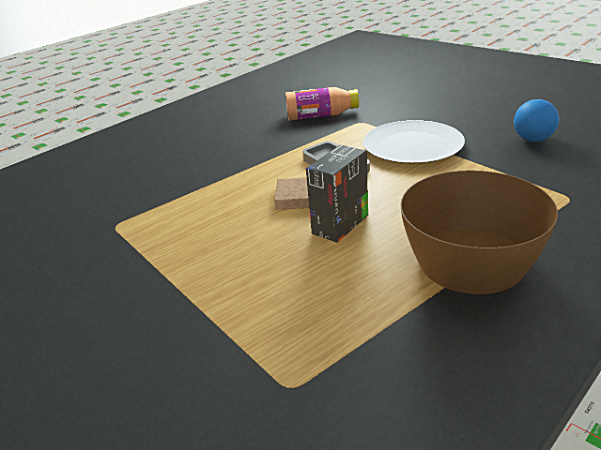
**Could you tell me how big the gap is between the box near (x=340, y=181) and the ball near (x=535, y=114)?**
About 27.4 centimetres.

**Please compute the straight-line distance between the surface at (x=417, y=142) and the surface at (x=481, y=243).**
About 26.4 centimetres.

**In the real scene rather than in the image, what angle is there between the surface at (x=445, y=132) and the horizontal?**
About 21 deg.

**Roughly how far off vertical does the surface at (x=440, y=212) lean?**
About 19 deg.

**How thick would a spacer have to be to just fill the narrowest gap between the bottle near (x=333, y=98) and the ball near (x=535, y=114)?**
About 24.4 centimetres.

